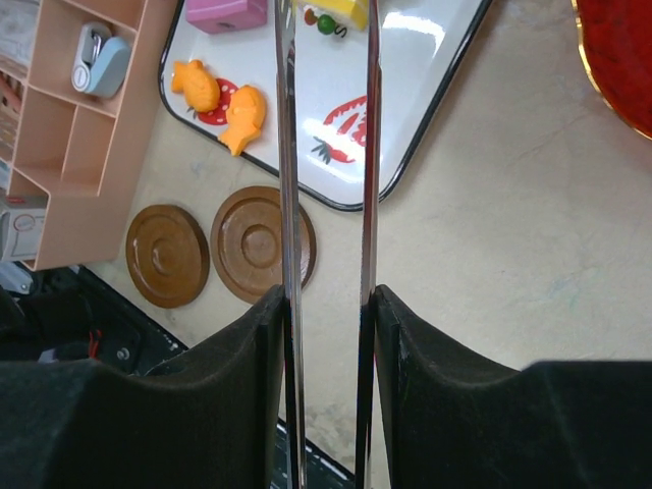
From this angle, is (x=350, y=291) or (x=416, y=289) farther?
(x=350, y=291)

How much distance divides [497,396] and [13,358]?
1.573 ft

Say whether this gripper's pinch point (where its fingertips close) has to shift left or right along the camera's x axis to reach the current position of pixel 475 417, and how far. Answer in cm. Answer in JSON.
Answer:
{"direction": "right", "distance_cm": 1.9}

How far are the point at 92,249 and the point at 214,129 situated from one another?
0.196 meters

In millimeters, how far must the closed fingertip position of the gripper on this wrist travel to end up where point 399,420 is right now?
68

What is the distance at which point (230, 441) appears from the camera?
6.6 cm

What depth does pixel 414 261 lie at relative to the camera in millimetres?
318

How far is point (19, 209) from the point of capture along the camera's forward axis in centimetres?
35.0

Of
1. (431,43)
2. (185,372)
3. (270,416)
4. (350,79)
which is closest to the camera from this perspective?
(185,372)

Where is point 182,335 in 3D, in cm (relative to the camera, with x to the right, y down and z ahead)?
(-16.2, 9.3, 43.2)

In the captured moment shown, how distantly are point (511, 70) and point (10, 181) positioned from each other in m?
0.453

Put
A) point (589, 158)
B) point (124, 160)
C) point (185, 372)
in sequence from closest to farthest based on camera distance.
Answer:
point (185, 372), point (589, 158), point (124, 160)

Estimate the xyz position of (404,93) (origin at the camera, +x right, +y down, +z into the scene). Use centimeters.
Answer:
(5.5, -11.9, 30.3)

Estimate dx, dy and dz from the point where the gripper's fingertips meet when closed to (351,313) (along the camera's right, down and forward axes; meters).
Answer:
(0.018, 0.039, 0.196)

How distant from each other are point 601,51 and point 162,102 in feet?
1.244

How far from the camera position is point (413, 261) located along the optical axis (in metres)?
0.319

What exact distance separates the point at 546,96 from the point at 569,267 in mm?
118

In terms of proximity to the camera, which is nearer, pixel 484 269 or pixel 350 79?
pixel 484 269

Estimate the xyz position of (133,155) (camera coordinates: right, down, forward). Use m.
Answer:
(-0.208, -0.099, 0.415)

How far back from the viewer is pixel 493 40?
27.8cm

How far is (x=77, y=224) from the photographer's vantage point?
1.310 ft

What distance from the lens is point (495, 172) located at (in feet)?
0.940

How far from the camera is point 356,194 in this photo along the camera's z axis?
323mm

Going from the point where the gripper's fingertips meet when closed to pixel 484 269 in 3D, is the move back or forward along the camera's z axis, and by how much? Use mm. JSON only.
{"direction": "forward", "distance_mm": 147}

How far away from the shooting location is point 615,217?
10.19 inches

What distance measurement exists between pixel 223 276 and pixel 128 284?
0.151 metres

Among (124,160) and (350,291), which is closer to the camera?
(350,291)
